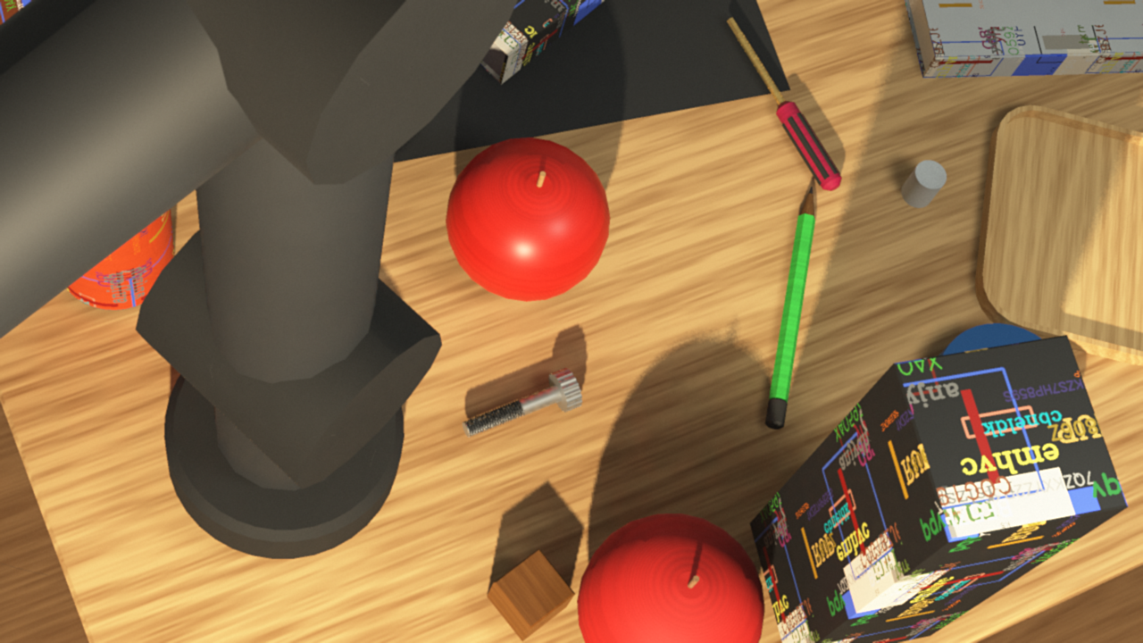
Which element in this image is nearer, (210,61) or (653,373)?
(210,61)

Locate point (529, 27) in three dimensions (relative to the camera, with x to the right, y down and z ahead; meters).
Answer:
(-0.021, -0.145, 0.865)

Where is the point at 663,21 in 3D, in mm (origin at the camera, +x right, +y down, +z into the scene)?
(48, -156, 913)

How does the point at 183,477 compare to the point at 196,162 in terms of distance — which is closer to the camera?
the point at 196,162

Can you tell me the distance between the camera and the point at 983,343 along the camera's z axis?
848 mm

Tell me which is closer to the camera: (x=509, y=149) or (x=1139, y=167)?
(x=509, y=149)

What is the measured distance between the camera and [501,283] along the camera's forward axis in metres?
0.795

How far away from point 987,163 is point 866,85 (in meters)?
0.075

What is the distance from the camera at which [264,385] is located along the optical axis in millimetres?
631

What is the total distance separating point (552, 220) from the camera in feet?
2.561

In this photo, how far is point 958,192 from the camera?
0.902 metres

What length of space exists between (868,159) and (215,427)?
363mm

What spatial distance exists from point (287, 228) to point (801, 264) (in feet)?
1.314

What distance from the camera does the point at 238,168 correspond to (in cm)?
48.3

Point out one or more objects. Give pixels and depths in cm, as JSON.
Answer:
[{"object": "screwdriver", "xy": [796, 125], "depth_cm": 88.8}, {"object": "cap", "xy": [923, 184], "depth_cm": 87.5}]

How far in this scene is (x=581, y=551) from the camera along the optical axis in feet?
2.601

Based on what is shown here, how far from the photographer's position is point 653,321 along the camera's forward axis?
0.844 m

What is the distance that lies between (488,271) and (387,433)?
0.088 meters
